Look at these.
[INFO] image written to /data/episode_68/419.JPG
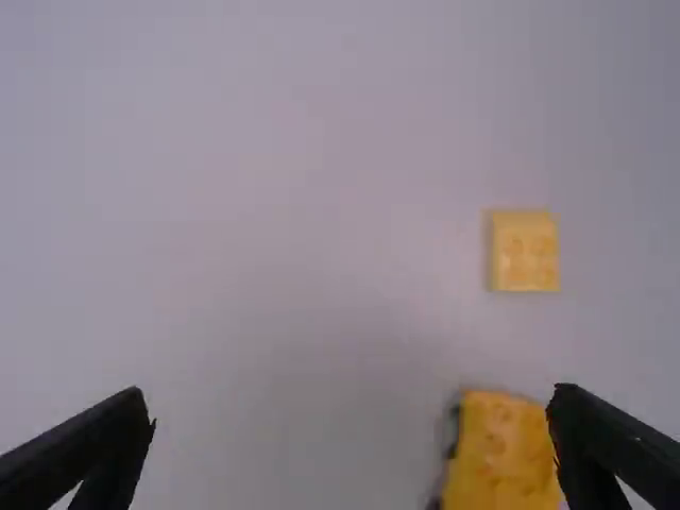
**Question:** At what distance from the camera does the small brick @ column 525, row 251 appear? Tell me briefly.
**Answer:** Somewhere near 0.223 metres.

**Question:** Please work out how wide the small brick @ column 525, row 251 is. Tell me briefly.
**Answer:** About 0.039 metres.

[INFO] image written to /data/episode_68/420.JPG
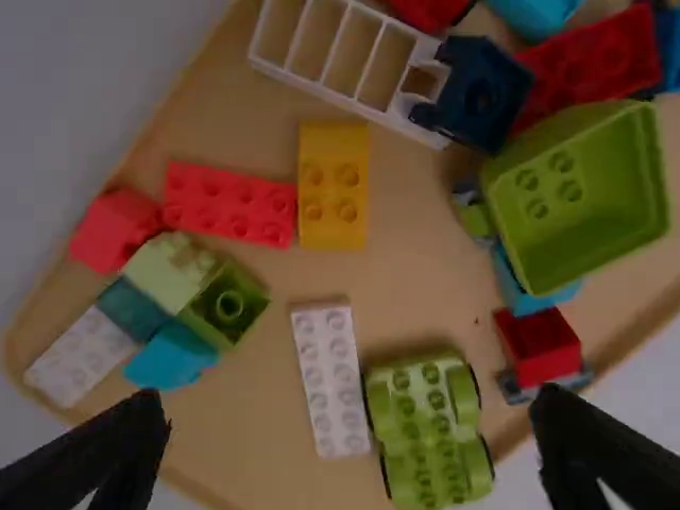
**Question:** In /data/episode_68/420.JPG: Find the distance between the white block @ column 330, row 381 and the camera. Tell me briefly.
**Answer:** I'd say 0.236 metres.

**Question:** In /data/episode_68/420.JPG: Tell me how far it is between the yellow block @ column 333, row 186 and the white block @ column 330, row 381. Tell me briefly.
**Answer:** It's about 0.113 metres.

